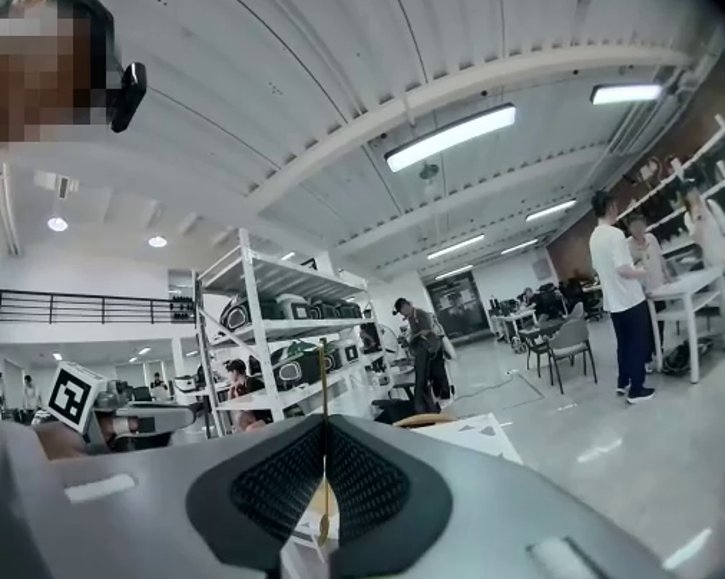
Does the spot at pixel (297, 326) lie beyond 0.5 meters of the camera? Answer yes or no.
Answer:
Yes
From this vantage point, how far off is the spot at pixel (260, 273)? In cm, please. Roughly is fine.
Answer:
About 139 centimeters
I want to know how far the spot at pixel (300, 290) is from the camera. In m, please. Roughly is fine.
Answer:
About 2.08 meters
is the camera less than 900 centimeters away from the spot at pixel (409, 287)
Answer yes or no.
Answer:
Yes
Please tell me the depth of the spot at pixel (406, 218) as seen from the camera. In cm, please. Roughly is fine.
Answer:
About 339 centimeters
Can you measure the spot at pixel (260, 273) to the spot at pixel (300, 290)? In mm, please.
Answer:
About 708 millimeters
